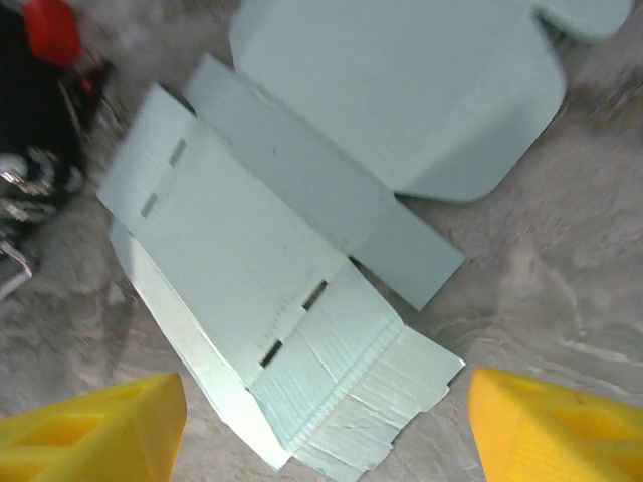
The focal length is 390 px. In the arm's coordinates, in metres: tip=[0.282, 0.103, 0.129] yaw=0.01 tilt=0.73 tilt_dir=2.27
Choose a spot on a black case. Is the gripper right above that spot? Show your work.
Black case: pixel (30, 121)
Going straight down, the gripper lands at: (445, 331)
Gap right in the picture ≈ -0.318 m
Gap up in the picture ≈ 0.164 m
Picture right, in the arm's axes = (cos(yaw), sin(yaw)) = (cos(0.01), sin(0.01)) = (1.000, 0.010)
Picture up, in the arm's axes = (-sin(yaw), cos(yaw)) = (-0.010, 1.000)
Move = gap right × picture right + gap up × picture up = -0.318 × (1.000, 0.010) + 0.164 × (-0.010, 1.000) = (-0.320, 0.161) m
New position = tip + move = (0.282, 0.103) + (-0.320, 0.161) = (-0.038, 0.264) m
Distance to move = √((-0.320)² + 0.161²) = 0.358 m
Lined up (within 0.02 m)? 0.358 ≥ 0.02, so no
